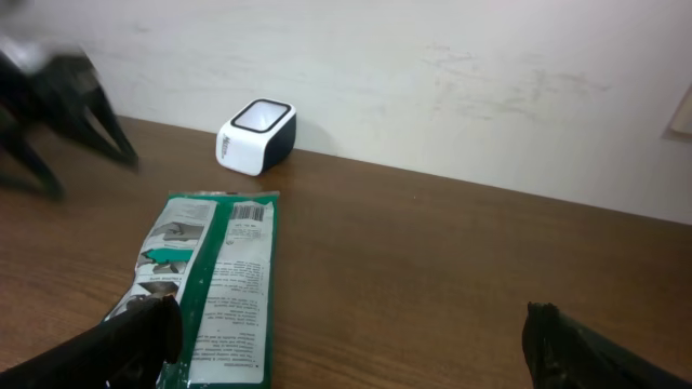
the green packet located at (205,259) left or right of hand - Left.
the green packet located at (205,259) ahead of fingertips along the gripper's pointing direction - 205 millimeters.
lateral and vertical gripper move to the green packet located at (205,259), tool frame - Left 132 millimeters, down 126 millimeters.
